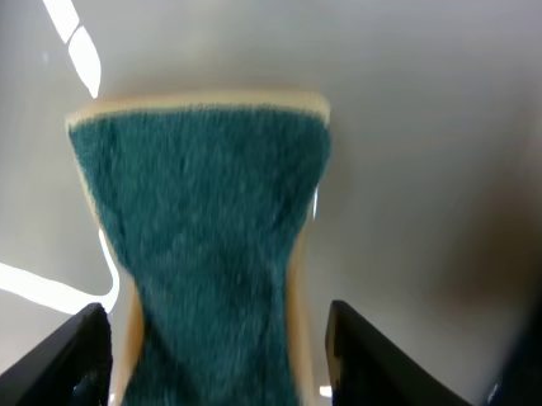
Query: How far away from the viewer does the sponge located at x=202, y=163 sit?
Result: 0.081 metres
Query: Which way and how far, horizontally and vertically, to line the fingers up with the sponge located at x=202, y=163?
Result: Left: 0.002 metres, then up: 0.039 metres
